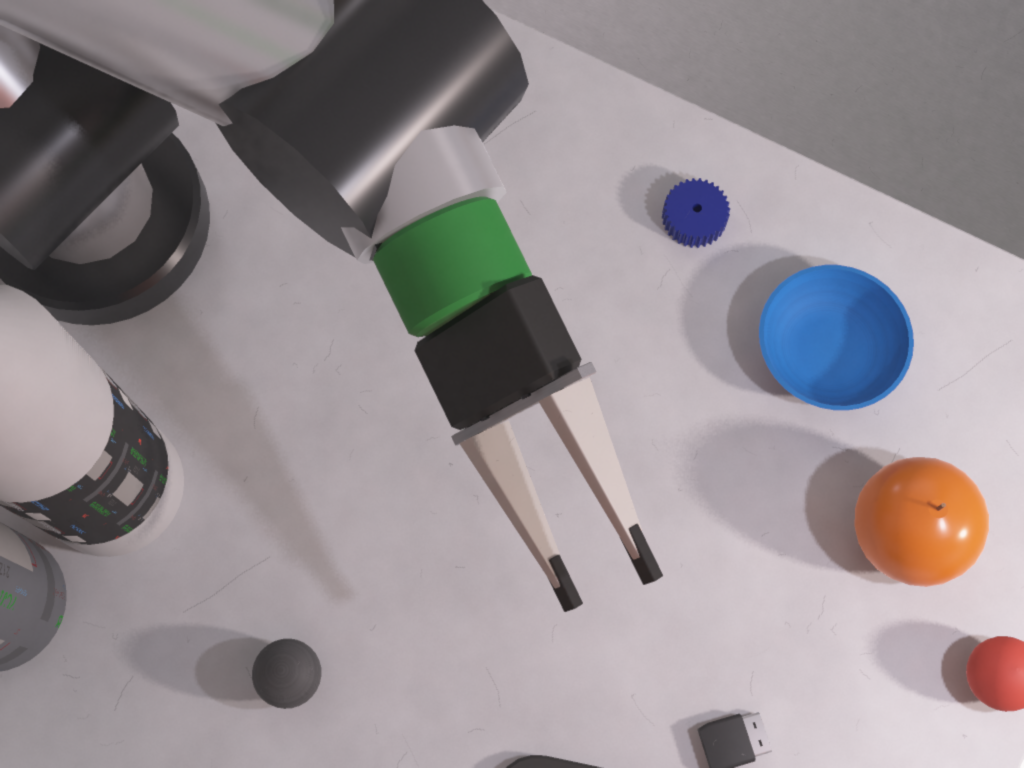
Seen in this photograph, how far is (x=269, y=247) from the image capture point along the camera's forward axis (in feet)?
2.930

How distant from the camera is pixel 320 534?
83.7cm

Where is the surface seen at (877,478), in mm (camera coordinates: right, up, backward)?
(212, -55, -796)

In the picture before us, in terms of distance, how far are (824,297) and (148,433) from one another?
424 mm

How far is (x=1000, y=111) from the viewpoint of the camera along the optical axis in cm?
172.7

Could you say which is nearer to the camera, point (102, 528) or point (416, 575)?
point (102, 528)

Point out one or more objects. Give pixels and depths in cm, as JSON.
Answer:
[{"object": "ball", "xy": [286, 673], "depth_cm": 77.3}]

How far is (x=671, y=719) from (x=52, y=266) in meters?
0.468

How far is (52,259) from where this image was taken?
2.800 feet

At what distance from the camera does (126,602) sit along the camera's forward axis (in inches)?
32.48

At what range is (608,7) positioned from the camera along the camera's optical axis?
5.817 ft

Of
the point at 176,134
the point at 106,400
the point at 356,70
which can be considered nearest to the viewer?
the point at 356,70

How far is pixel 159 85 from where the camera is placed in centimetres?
65.9

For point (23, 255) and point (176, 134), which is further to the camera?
point (176, 134)

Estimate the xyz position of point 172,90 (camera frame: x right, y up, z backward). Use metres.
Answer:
(-0.163, 0.141, -0.659)

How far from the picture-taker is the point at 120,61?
0.651 m

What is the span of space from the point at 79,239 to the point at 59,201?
0.081m

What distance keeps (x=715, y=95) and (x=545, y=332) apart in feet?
3.798
